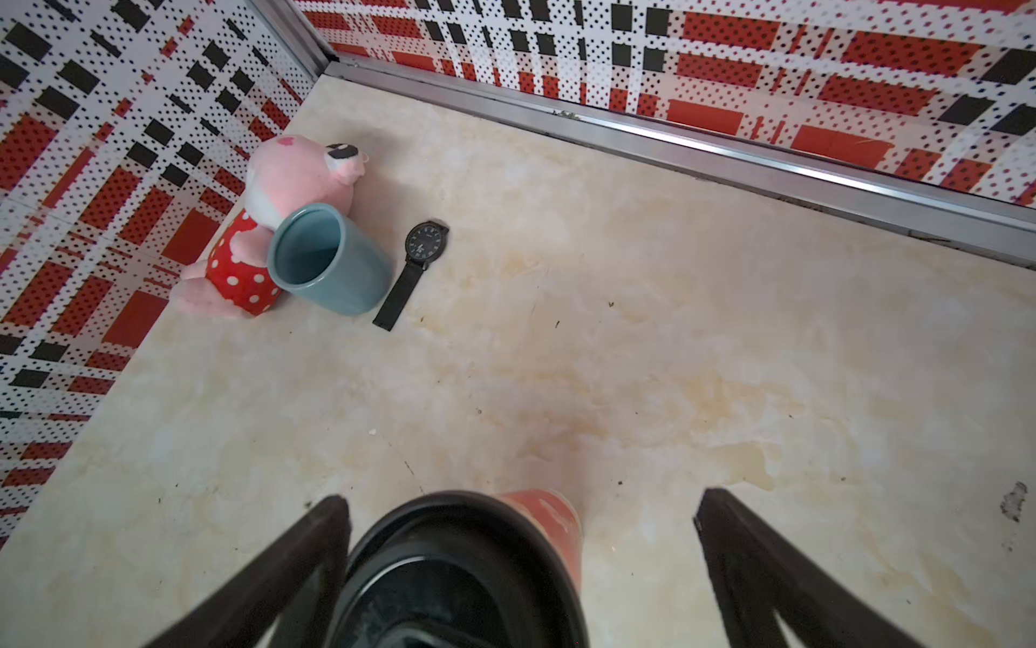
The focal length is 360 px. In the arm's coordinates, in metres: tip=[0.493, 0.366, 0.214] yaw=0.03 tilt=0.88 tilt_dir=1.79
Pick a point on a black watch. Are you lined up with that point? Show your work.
Black watch: at (426, 239)
Going straight down, the gripper lands at: (541, 517)
Offset right in the image ≈ -0.139 m
Offset up in the image ≈ 0.216 m
Image right, in the arm's axes = (cos(yaw), sin(yaw)) = (cos(0.03), sin(0.03)) = (1.000, 0.030)
Image up, in the arm's axes = (-sin(yaw), cos(yaw)) = (-0.030, 1.000)
Move = offset right × image right + offset up × image up = -0.139 × (1.000, 0.030) + 0.216 × (-0.030, 1.000) = (-0.145, 0.212) m
New position = tip + move = (0.493, 0.366) + (-0.145, 0.212) = (0.348, 0.578) m
Length of the move = √((-0.145)² + 0.212²) = 0.257 m
Lined up (within 0.02 m)? 0.257 ≥ 0.02, so no
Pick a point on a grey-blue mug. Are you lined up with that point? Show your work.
Grey-blue mug: at (336, 268)
Going straight down, the gripper lands at: (541, 517)
Offset right in the image ≈ -0.182 m
Offset up in the image ≈ 0.158 m
Image right, in the arm's axes = (cos(yaw), sin(yaw)) = (cos(0.03), sin(0.03)) = (1.000, 0.030)
Image up, in the arm's axes = (-sin(yaw), cos(yaw)) = (-0.030, 1.000)
Move = offset right × image right + offset up × image up = -0.182 × (1.000, 0.030) + 0.158 × (-0.030, 1.000) = (-0.187, 0.153) m
New position = tip + move = (0.493, 0.366) + (-0.187, 0.153) = (0.306, 0.519) m
Length of the move = √((-0.187)² + 0.153²) = 0.242 m
Lined up (within 0.02 m)? 0.242 ≥ 0.02, so no
